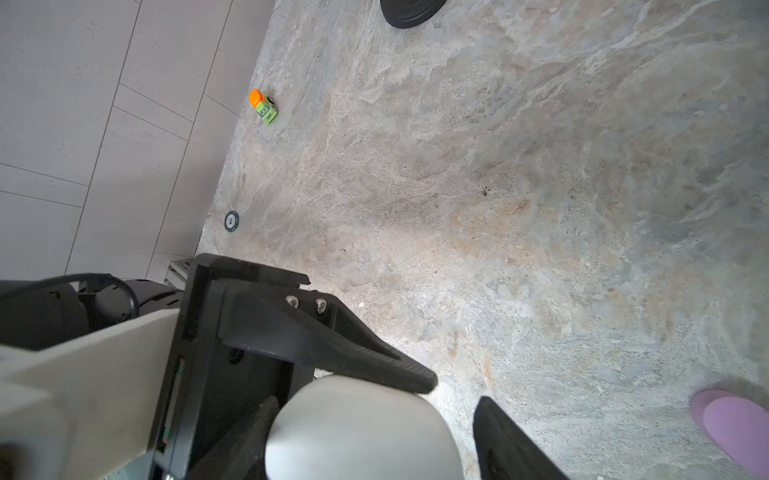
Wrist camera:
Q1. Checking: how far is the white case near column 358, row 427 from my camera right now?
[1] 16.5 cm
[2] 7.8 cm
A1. 2

